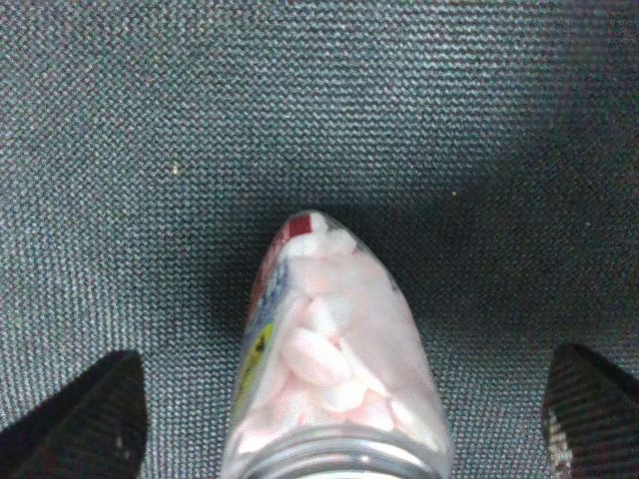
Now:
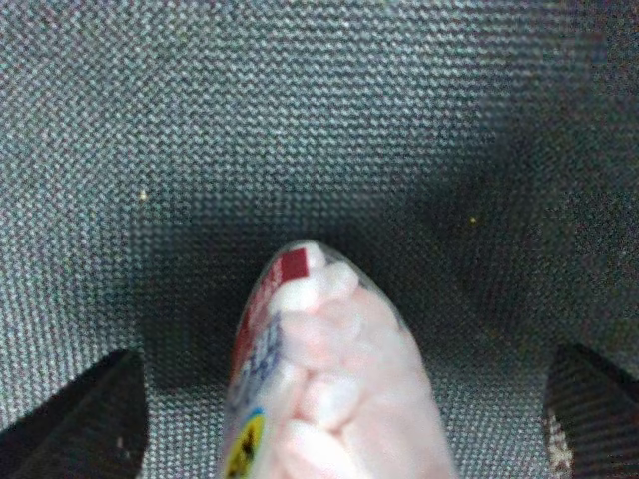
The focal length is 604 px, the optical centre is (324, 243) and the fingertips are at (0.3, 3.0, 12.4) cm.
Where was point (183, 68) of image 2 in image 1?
[210, 63]
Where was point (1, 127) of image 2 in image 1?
[61, 112]
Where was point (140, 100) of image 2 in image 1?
[175, 90]
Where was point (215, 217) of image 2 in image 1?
[234, 190]
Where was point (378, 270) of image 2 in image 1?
[375, 242]
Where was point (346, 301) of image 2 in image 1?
[344, 254]
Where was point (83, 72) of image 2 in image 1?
[130, 66]
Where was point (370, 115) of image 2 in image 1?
[364, 102]
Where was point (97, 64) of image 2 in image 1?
[141, 60]
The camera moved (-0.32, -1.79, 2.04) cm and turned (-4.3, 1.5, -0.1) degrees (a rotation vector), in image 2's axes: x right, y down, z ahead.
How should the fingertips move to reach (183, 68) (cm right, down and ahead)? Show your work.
Match in image 1: (210, 63)
Lens distortion: small
With the camera's turn undone = (210, 63) rotated by (4.3, -1.5, 0.1) degrees = (191, 11)
Parallax in y = 11 - 68 = -57 px
Pixels from centre = 11 - 243 = -232 px
Depth = (focal length · move down - pixels from centre · move ahead) / parallax = (604 · (-1.79) - (-232) · 2.04) / (-57) = (-1081.16 - (-473.28)) / (-57) = -607.88 / (-57) = 10.7 cm
Right of the camera = (x - centre x) · depth / focal length = (183 - 324) · 10.7 / 604 = -2.5 cm
Down from the camera = (y - centre y) · depth / focal length = (68 - 243) · 10.7 / 604 = -3.1 cm
From the fingertips = (right, down, depth) - fingertips = (-2.5, -3.1, 10.7) - (0.3, 3.0, 12.4) = (-2.8, -6.1, -1.7) cm
Would the fingertips close on that exact spot? no
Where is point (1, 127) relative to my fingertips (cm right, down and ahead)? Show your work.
Match in image 1: (61, 112)
Lens distortion: small
With the camera's turn undone = (61, 112) rotated by (4.3, -1.5, 0.1) degrees = (37, 61)
Parallax in y = 61 - 127 = -66 px
Pixels from centre = 61 - 243 = -182 px
Depth = (focal length · move down - pixels from centre · move ahead) / parallax = (604 · (-1.79) - (-182) · 2.04) / (-66) = (-1081.16 - (-371.28)) / (-66) = -709.88 / (-66) = 10.8 cm
Right of the camera = (x - centre x) · depth / focal length = (1 - 324) · 10.8 / 604 = -5.8 cm
Down from the camera = (y - centre y) · depth / focal length = (127 - 243) · 10.8 / 604 = -2.1 cm
From the fingertips = (right, down, depth) - fingertips = (-5.8, -2.1, 10.8) - (0.3, 3.0, 12.4) = (-6.1, -5.1, -1.6) cm
Would the fingertips close on that exact spot? no
